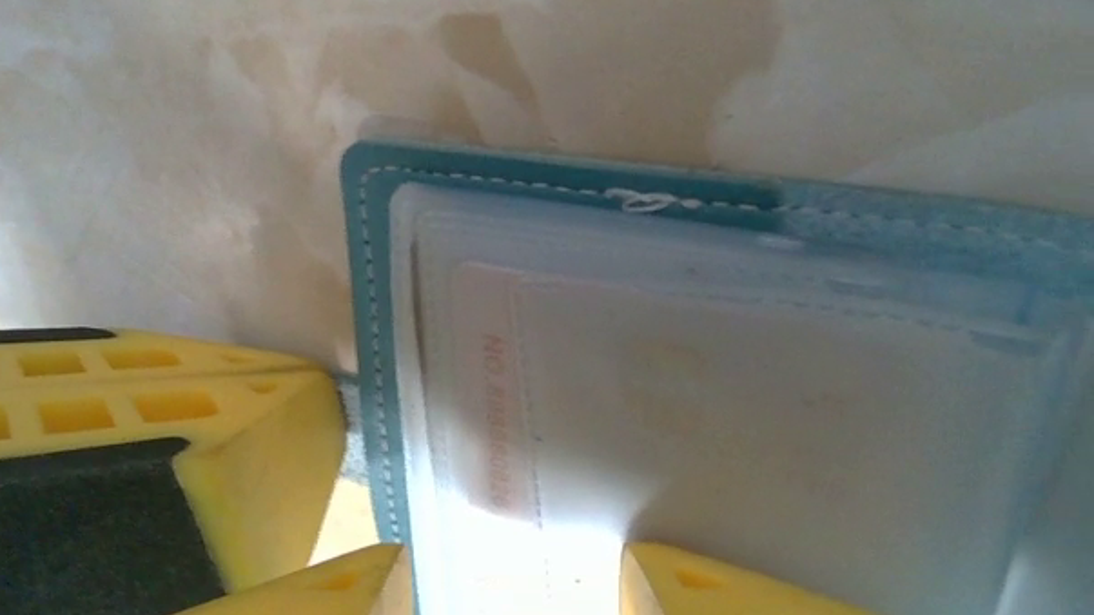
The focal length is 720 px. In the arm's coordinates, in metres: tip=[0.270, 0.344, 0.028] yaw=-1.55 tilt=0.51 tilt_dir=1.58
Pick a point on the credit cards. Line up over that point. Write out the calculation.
Credit cards: pixel (713, 410)
Where the gripper would land: (550, 531)
Error right in the image ≈ 0.020 m
Error up in the image ≈ 0.026 m
Image right, in the arm's axes = (cos(yaw), sin(yaw)) = (cos(-1.55), sin(-1.55)) = (0.021, -1.000)
Image up, in the arm's axes = (-sin(yaw), cos(yaw)) = (1.000, 0.021)
Move = error right × image right + error up × image up = 0.020 × (0.021, -1.000) + 0.026 × (1.000, 0.021) = (0.026, -0.019) m
New position = tip + move = (0.270, 0.344) + (0.026, -0.019) = (0.296, 0.325) m
Distance to move = √(0.026² + (-0.019)²) = 0.032 m
Already lined up (within 0.02 m)? 0.032 ≥ 0.02, so no
